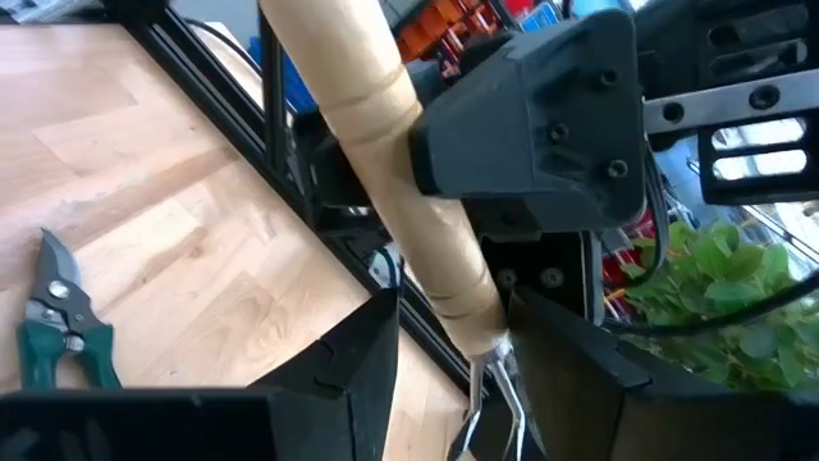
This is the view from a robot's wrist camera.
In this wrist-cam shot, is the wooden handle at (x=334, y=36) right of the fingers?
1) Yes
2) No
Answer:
2
